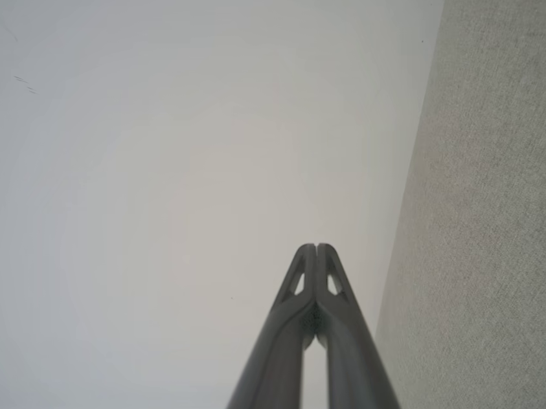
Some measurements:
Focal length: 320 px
Seen from the camera, pixel [323, 101] lies at a depth of 55.1 cm.
A string stretched from pixel [115, 57] to pixel [104, 0] would measure 8.2 cm.
From the lens, pixel [115, 57] is about 54.1 cm away.
